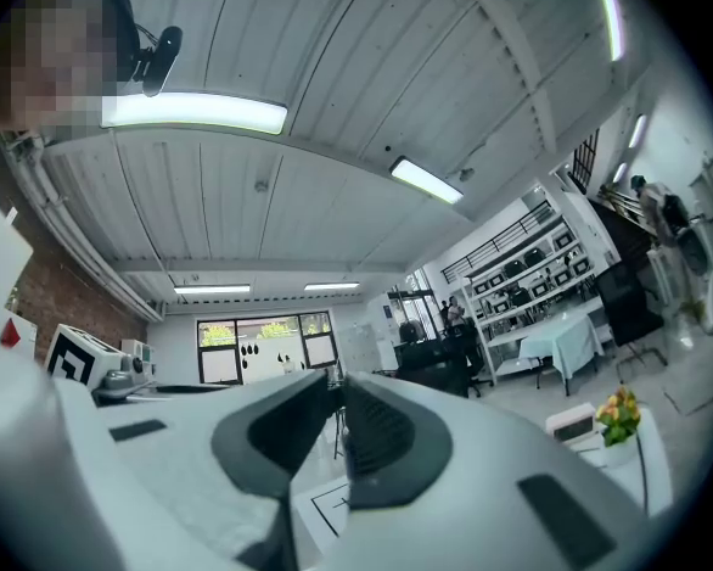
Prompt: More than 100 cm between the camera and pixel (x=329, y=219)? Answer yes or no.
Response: yes

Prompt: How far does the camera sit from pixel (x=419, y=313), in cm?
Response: 560.3 cm

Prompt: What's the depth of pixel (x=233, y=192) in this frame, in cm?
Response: 150.0 cm

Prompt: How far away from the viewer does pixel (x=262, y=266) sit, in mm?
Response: 2688 mm

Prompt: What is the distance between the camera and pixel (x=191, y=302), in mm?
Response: 3193 mm

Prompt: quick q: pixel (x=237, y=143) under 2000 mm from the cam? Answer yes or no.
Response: yes

